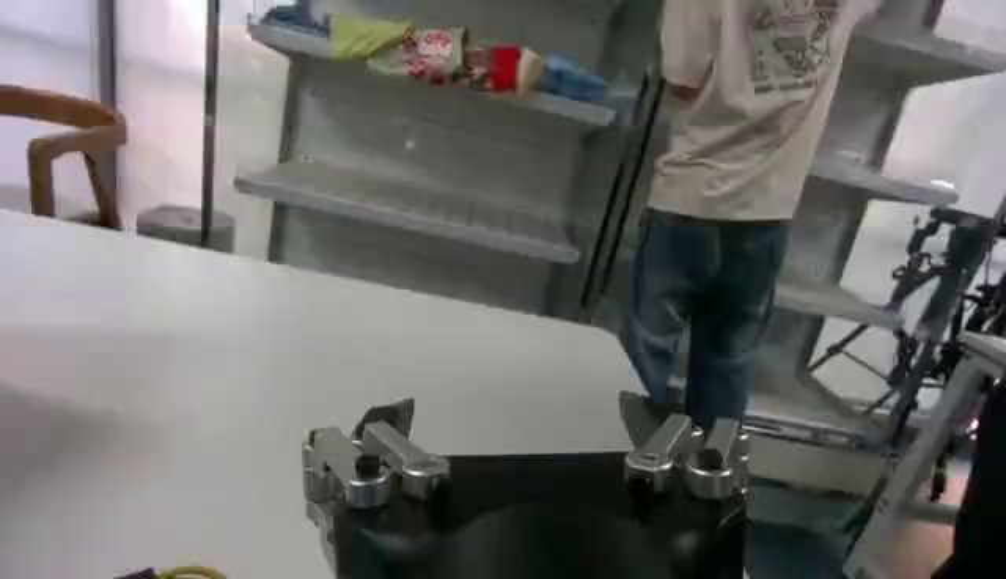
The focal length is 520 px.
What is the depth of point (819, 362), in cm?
186.3
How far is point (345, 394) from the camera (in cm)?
43.4
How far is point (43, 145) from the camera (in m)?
1.279
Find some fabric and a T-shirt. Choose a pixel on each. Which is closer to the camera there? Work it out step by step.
Fabric: at (708, 261), depth ≈ 117.9 cm
T-shirt: at (752, 47), depth ≈ 102.3 cm
Compare the depths: 102.3 < 117.9
Answer: T-shirt
